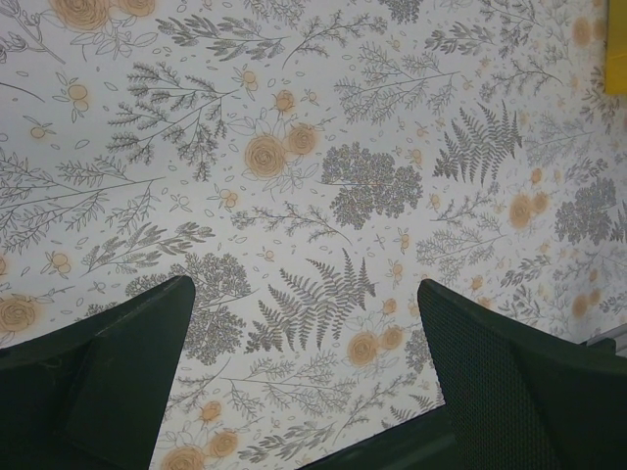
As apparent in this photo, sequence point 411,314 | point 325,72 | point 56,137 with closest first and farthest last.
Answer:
point 56,137, point 325,72, point 411,314

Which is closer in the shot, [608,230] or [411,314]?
[411,314]

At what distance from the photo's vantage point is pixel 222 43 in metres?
0.332

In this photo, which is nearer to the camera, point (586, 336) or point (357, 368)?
point (357, 368)

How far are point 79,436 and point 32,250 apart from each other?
0.272 m

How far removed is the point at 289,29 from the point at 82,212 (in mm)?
243

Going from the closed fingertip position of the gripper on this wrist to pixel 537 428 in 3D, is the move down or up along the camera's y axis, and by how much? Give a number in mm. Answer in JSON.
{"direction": "down", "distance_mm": 18}

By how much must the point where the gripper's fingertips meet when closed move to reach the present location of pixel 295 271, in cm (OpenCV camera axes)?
(-0.9, 1.5, 23.8)

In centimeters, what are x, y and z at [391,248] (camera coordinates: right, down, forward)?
(9.6, 1.1, 43.4)

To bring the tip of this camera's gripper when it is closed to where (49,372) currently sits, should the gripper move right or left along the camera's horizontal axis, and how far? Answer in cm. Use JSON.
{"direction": "left", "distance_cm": 4.5}

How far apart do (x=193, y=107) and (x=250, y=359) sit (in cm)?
24.1

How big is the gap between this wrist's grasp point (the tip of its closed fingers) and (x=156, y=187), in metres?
0.223

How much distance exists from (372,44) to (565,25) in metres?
0.316

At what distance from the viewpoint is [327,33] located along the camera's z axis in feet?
1.217

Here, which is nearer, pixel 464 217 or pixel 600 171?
pixel 464 217

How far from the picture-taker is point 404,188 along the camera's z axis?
0.431m

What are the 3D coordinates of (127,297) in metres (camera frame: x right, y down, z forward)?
(-0.151, 0.050, 0.324)

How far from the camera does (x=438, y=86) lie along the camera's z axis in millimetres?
434

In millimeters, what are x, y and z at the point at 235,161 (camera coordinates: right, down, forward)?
(-64, -70, 349)

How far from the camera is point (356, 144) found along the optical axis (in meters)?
0.399

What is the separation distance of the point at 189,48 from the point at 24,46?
118 mm

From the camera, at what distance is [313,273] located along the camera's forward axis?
1.301ft

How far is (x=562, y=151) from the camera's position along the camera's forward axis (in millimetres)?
540

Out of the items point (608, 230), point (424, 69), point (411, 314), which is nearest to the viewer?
point (424, 69)

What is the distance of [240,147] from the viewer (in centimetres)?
34.9

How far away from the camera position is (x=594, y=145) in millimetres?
568

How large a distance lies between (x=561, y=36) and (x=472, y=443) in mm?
603
